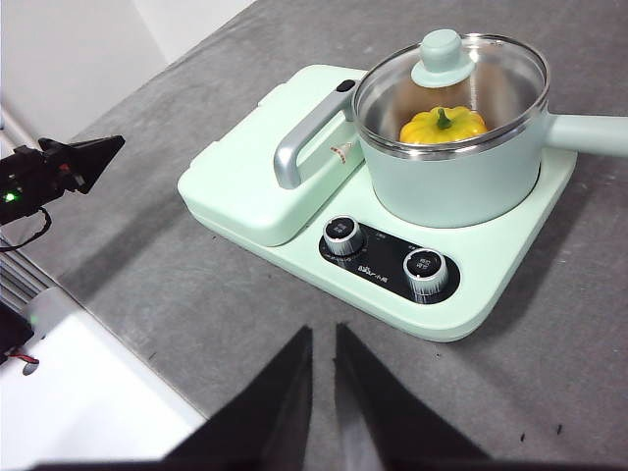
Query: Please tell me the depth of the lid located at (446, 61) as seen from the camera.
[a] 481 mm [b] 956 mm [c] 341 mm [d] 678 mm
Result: c
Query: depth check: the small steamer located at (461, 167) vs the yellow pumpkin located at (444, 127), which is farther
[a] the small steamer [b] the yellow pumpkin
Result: b
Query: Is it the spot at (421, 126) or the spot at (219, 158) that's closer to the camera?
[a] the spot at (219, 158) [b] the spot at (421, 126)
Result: b
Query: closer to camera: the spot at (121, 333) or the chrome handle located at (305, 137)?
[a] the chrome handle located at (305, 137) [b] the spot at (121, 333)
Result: a
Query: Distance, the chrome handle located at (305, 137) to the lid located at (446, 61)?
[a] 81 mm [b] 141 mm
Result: b
